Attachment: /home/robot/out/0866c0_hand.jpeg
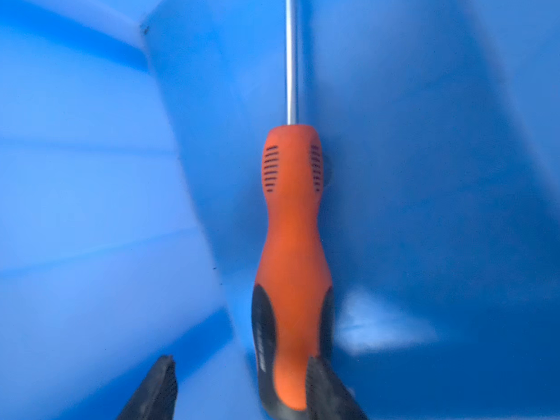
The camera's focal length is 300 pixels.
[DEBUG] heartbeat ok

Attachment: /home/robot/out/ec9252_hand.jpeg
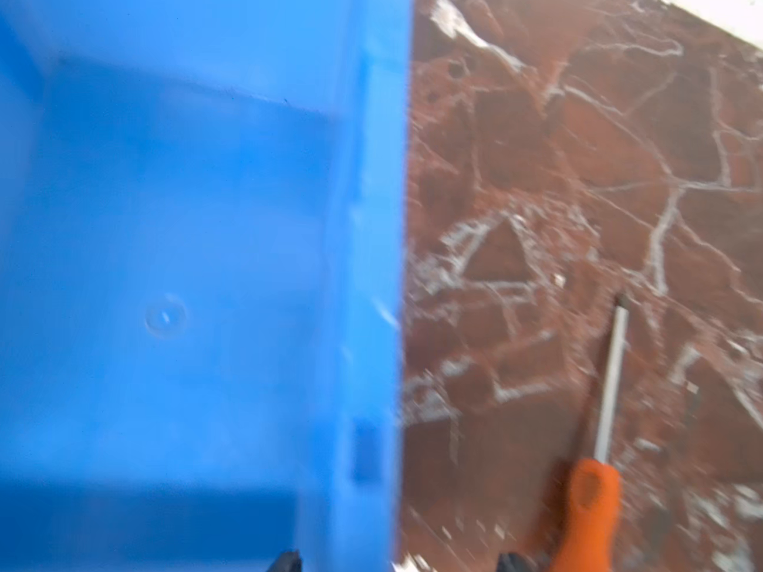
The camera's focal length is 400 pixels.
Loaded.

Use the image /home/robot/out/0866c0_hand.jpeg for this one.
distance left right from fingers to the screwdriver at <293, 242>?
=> 21 millimeters to the right
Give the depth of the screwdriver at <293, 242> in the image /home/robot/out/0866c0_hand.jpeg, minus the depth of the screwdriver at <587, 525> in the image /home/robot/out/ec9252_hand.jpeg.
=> -77 millimeters
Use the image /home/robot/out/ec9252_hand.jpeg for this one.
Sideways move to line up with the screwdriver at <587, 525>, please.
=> 91 millimeters to the right
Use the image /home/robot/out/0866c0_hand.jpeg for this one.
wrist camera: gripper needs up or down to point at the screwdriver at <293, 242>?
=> up
